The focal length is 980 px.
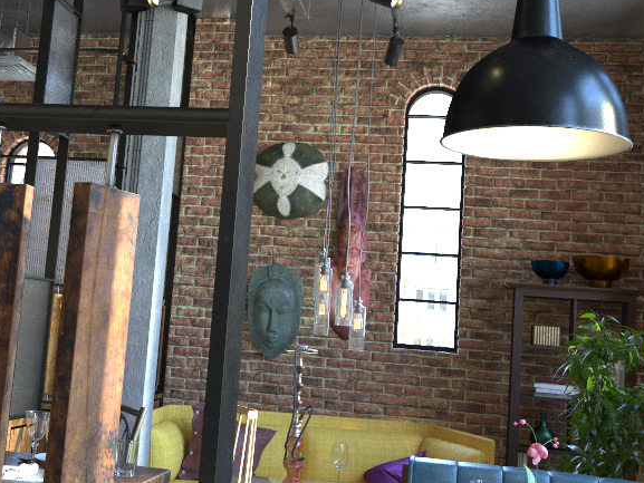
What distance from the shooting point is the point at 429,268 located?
21.9 feet

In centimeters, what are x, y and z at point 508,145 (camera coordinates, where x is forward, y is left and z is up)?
(314, -58, 30)

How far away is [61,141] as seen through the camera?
14.7 ft

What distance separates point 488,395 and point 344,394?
0.91 metres

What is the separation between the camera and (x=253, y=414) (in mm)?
3418

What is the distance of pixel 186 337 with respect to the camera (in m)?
6.34

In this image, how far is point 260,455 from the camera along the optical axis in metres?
6.01

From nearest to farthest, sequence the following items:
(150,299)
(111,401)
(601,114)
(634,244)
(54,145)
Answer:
(111,401) < (601,114) < (150,299) < (634,244) < (54,145)

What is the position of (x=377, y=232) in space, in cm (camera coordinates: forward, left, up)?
(662, -37, 6)

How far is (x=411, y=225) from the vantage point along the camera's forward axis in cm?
671

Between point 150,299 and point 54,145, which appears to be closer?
point 150,299

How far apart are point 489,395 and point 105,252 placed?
596cm

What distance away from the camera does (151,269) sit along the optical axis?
5.22 m

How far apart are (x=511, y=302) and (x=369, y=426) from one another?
120cm

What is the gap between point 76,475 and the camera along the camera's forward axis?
637mm

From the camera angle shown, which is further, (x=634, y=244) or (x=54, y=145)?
(x=54, y=145)

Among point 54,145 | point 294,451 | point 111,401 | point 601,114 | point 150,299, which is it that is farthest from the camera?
point 54,145

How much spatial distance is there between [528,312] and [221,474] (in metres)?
5.99

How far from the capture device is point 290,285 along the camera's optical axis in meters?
6.57

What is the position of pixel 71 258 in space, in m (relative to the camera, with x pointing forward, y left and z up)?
(0.64, 0.16, -0.01)

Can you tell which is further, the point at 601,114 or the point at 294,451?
the point at 294,451

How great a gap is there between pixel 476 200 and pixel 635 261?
1.04 meters

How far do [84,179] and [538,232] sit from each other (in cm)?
300
